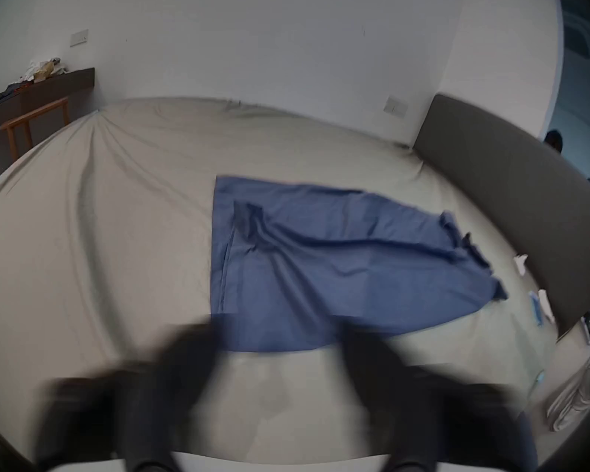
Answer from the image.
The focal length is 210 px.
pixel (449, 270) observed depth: 37.0 centimetres
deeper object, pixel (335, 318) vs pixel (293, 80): pixel (293, 80)
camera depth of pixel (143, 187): 32.8 centimetres
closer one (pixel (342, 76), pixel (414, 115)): pixel (342, 76)
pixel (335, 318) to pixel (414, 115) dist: 153.0 centimetres
